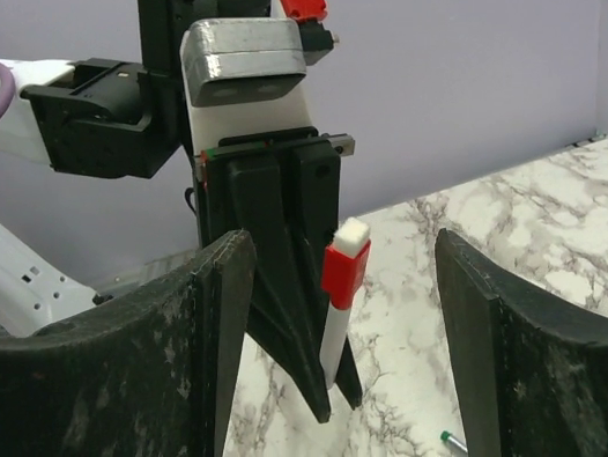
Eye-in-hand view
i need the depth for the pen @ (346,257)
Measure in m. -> 0.154 m
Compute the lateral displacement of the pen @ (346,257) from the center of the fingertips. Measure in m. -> right 0.001 m
